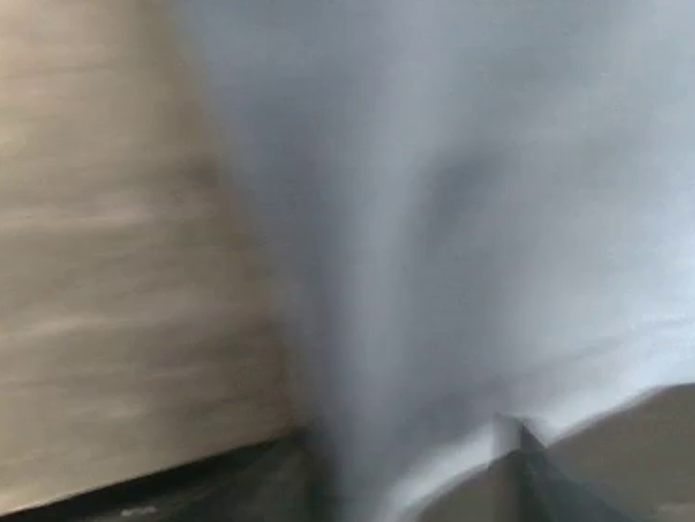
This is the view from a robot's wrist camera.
The camera's distance to the shirt at 598,130 is greater than its distance to the spot at pixel 76,102 by 1.2 inches.
In this image, the depth of the spot at pixel 517,14 is roughly 4.6 inches.
distance from the spot at pixel 453,29 to the shirt at 598,130 is roughly 1.4 inches
